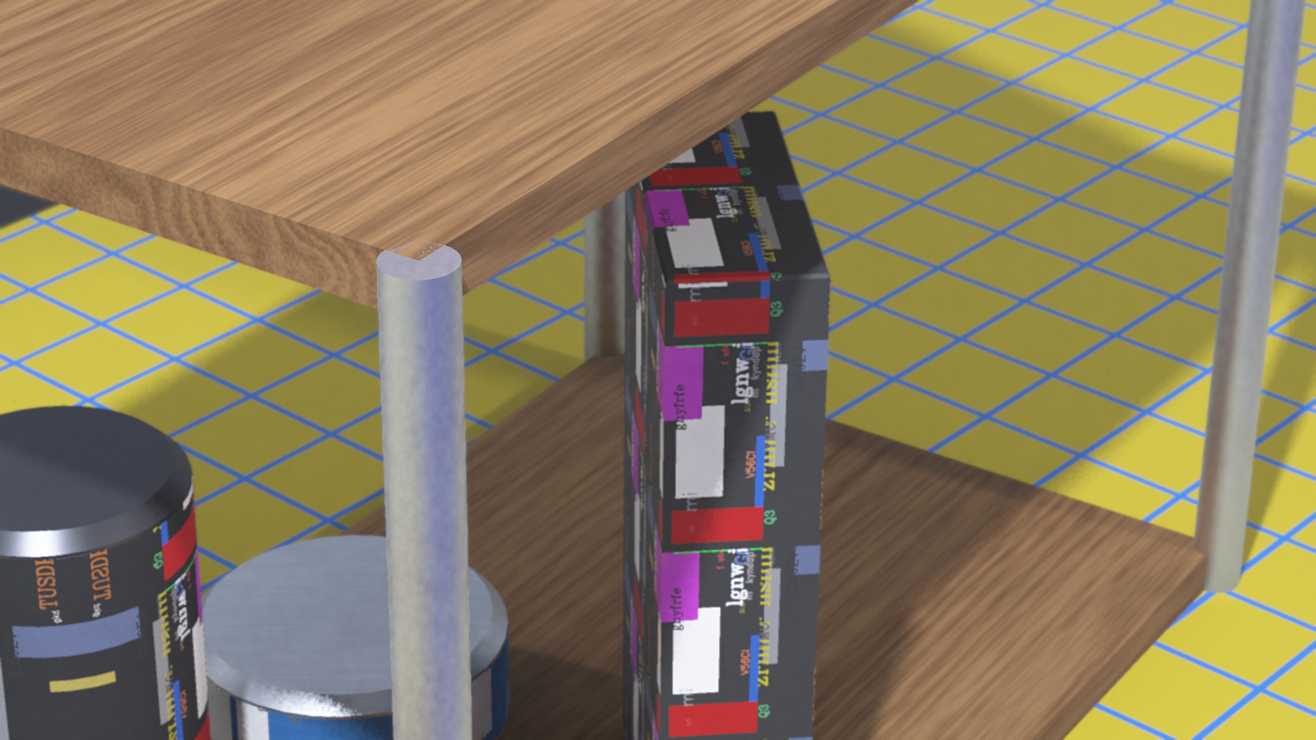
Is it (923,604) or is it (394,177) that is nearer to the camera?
(394,177)

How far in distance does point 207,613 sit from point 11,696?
0.12 metres

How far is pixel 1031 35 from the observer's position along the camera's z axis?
1.33m

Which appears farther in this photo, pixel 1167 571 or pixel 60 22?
pixel 1167 571

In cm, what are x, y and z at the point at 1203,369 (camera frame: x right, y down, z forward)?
(18.2, 0.0, 108.1)

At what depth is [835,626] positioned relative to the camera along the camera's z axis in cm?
92.1

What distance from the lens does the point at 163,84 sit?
2.037 feet

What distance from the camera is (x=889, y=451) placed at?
1008 mm

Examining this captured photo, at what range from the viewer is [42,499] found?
0.74 m

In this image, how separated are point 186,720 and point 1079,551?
30.1 centimetres

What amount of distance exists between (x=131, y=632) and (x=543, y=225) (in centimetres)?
20.8

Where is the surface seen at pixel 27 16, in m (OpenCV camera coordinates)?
(-0.126, -0.071, 0.650)

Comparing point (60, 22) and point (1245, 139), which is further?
point (1245, 139)

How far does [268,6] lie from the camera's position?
2.151 ft

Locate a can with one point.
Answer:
(328, 646)

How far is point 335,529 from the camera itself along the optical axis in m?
0.99

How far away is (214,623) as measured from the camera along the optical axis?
857mm

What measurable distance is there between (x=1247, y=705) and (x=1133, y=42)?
47.2 cm
